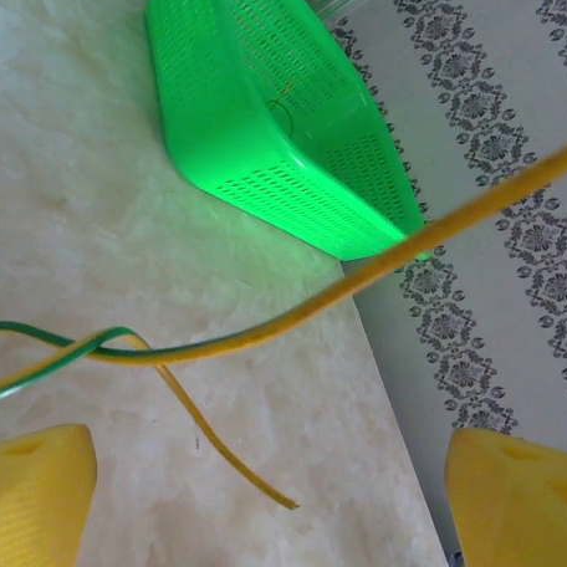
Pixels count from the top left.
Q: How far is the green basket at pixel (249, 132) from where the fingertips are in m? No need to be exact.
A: 0.25
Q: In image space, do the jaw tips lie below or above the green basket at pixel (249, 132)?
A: below
